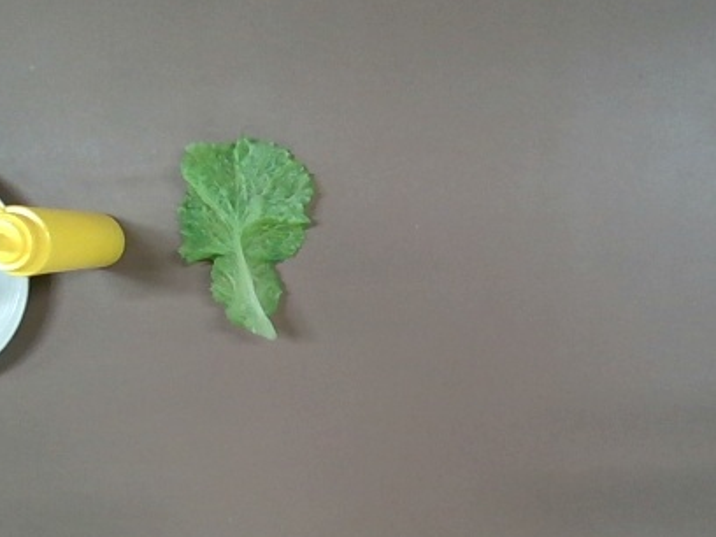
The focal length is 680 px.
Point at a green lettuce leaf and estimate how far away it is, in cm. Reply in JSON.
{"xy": [243, 216], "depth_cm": 56.8}
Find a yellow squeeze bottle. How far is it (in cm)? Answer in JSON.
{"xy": [23, 239], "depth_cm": 44.7}
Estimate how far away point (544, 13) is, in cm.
55.5
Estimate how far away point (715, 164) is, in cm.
56.9
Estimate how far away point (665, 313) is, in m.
0.589
